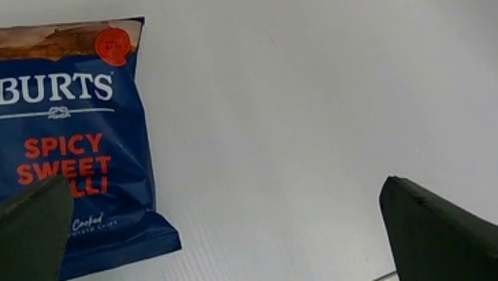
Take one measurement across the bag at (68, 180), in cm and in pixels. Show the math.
Actual size: about 17.2 cm
Endpoints: (54, 25), (78, 275)
Apparent size = sqrt((78 - 54)^2 + (275 - 25)^2) = 251 px
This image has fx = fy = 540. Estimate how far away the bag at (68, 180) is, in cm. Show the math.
Distance = focal length * actual size / apparent size = 540 * 17.2 / 251 = 37.0 cm
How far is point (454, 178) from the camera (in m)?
0.47
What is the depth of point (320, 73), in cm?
46.5
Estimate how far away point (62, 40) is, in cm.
37.1
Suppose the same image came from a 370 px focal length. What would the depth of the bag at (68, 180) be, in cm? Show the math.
Distance = focal length * actual size / apparent size = 370 * 17.2 / 251 = 25.4 cm
